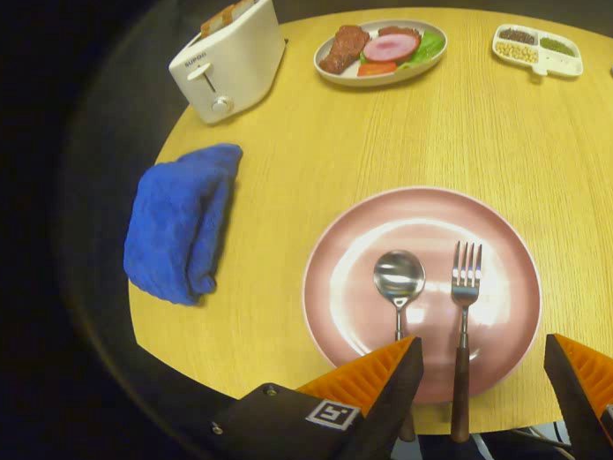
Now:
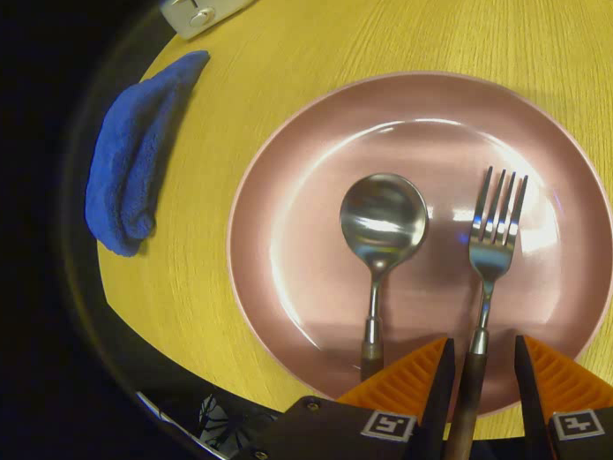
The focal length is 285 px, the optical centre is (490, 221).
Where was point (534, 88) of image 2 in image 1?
[483, 185]
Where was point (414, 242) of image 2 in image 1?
[418, 287]
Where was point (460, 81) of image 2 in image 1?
[436, 192]
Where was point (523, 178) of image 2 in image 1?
[479, 244]
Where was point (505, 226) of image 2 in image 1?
[472, 273]
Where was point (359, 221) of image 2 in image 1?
[385, 277]
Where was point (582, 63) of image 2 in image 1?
[515, 158]
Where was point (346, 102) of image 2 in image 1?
[370, 207]
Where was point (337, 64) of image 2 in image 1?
[352, 175]
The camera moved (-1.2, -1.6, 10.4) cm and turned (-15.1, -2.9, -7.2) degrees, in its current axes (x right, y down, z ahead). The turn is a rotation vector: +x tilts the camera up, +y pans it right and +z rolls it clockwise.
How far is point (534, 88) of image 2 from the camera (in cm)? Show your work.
Same point in image 1: (483, 185)
Lens distortion: too large to triangulate
Depth by eye ≈ 16.9 cm
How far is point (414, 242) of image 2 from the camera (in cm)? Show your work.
Same point in image 1: (418, 287)
Lens distortion: too large to triangulate
Depth by eye ≈ 13.3 cm
